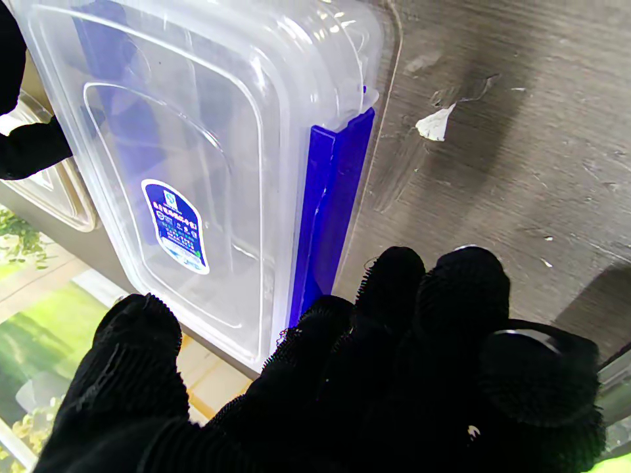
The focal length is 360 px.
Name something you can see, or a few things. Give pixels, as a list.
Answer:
- blue latch [327,204]

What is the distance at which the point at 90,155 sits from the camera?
7.08 inches

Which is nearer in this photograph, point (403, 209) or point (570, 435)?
point (570, 435)

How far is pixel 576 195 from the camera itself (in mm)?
140

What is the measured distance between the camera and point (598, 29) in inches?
4.35

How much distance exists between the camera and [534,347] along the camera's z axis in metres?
0.083

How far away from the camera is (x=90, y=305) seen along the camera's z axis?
49.1 centimetres

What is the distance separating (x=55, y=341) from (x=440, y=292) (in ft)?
1.703

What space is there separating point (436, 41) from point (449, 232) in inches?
3.31

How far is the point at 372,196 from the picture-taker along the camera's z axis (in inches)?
7.43

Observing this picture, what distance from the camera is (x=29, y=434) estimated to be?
1.179ft

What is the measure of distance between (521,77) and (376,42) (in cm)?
5.3

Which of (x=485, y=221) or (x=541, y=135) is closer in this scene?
(x=541, y=135)

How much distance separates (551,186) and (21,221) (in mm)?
754

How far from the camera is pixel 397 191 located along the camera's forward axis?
180mm

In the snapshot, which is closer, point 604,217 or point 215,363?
point 604,217

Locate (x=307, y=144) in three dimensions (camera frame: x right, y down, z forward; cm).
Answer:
(-0.3, -3.1, 12.3)

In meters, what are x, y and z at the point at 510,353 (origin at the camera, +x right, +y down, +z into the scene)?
(0.045, 0.027, 0.084)
